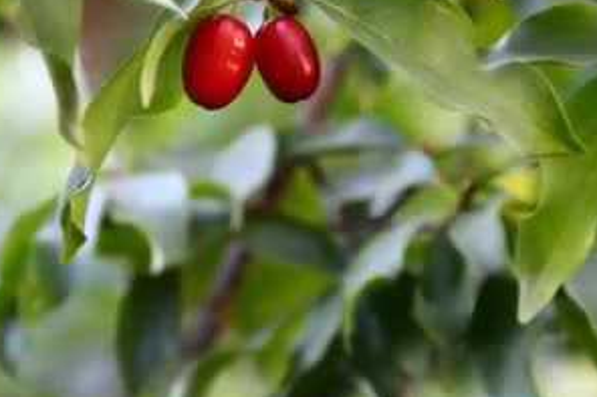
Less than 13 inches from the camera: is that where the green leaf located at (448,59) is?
no

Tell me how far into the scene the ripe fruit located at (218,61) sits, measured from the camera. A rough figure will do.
48 centimeters

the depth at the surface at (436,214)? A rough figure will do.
64 centimeters

